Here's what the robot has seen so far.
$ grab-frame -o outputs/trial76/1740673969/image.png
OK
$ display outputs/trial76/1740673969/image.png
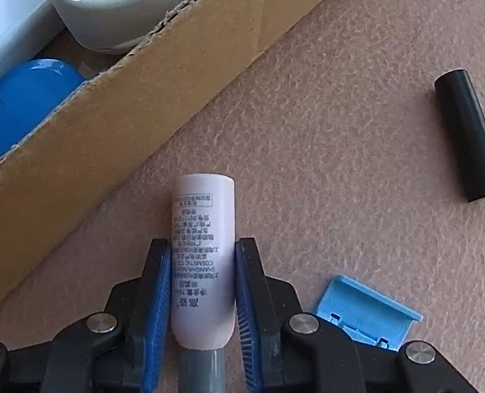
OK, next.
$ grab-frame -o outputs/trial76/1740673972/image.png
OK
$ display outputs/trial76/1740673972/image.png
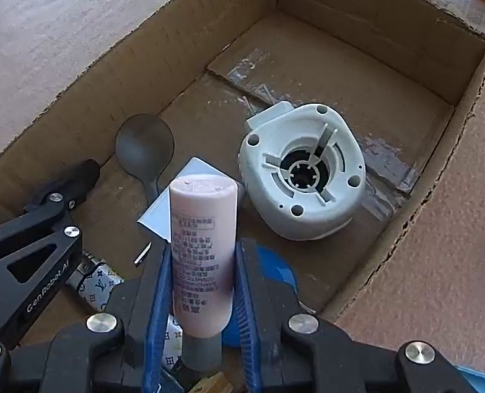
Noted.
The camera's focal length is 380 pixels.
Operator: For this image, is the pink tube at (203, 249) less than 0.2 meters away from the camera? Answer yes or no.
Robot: yes
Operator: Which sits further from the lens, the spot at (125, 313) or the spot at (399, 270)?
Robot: the spot at (399, 270)
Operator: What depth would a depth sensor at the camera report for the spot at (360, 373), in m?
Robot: 0.068 meters
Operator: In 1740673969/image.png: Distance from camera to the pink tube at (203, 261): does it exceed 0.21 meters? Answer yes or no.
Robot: no
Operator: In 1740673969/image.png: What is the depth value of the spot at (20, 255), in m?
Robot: 0.102 meters
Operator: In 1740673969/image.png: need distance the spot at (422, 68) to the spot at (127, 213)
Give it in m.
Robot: 0.135 meters
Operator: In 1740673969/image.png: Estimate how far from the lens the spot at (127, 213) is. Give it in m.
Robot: 0.132 meters
